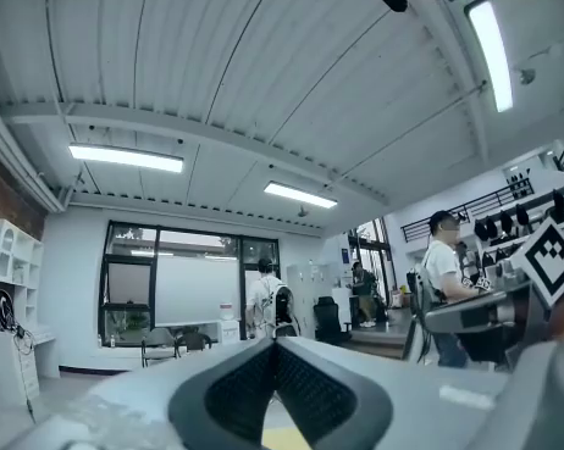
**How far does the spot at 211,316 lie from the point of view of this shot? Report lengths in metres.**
around 2.832 metres

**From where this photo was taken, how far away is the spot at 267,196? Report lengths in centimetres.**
around 301.0 centimetres

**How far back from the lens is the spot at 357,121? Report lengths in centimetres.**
around 171.5 centimetres

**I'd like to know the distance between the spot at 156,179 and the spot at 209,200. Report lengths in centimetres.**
around 91.2 centimetres

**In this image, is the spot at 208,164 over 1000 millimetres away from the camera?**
yes

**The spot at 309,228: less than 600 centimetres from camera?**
yes

